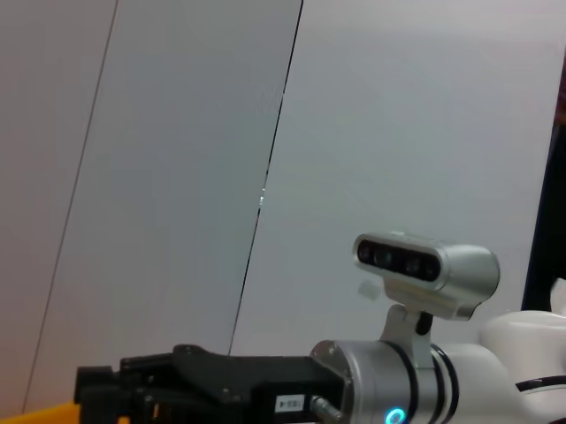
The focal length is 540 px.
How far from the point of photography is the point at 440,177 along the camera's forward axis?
78.9 cm

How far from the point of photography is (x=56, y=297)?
0.491 meters

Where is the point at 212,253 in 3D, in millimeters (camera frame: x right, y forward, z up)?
(-90, 747, -55)

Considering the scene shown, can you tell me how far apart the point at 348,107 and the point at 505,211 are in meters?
0.277

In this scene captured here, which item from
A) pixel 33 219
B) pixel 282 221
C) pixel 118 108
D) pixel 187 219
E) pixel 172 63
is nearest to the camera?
pixel 33 219

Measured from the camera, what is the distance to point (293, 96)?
2.850 feet

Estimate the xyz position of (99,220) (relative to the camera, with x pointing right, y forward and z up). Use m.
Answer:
(-0.173, 0.526, -0.006)

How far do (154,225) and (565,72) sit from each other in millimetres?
599

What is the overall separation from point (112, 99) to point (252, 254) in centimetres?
40.3

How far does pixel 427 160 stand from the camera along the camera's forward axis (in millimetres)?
797

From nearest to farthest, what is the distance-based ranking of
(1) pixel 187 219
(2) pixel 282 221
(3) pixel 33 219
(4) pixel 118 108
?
(3) pixel 33 219
(4) pixel 118 108
(1) pixel 187 219
(2) pixel 282 221

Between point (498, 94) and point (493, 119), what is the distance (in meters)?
0.038

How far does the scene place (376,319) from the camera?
31.25 inches

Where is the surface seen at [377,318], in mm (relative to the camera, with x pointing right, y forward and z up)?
(146, 793, -153)

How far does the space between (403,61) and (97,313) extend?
0.571 metres

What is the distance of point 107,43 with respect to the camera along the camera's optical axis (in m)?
0.501

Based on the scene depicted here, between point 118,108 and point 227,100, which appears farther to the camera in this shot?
point 227,100

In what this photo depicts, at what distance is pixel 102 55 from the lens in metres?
0.495

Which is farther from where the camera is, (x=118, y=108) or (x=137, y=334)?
(x=137, y=334)

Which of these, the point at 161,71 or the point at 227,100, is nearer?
the point at 161,71

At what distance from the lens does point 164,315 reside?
66.3 centimetres

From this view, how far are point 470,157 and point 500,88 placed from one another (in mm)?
107

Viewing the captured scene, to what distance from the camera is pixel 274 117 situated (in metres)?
0.864
